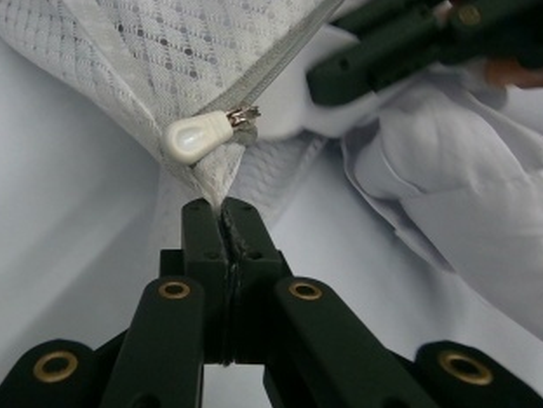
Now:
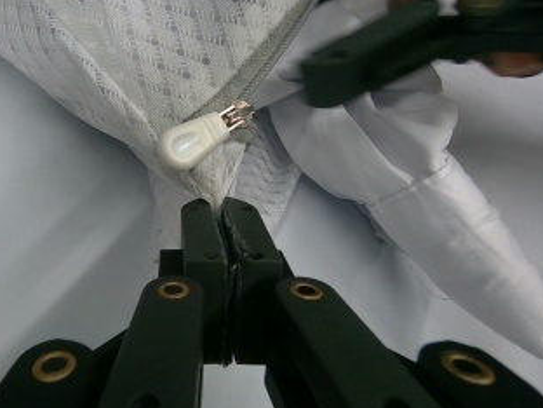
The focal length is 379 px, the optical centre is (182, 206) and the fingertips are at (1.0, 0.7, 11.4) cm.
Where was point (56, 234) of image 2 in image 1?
[57, 232]
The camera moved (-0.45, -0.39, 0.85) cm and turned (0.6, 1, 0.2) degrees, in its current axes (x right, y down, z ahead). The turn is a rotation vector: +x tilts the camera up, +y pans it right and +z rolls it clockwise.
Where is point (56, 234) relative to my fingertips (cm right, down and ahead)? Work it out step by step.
Same point in image 1: (57, 232)
Lens distortion: small
With the camera's turn undone = (57, 232) rotated by (-0.6, -1, -0.2) degrees = (50, 237)
Disparity in x = 50 - 56 = -6 px, too small to triangulate
Depth ≈ 13.3 cm
Right of the camera = (x - centre x) * depth / focal length = (56 - 182) * 13.3 / 379 = -4.4 cm
Down from the camera = (y - centre y) * depth / focal length = (234 - 206) * 13.3 / 379 = 1.0 cm
Offset = (right, down, depth) - fingertips = (-4.4, 1.0, 13.3) - (1.0, 0.7, 11.4) = (-5.4, 0.3, 1.9) cm
Between the fingers? no
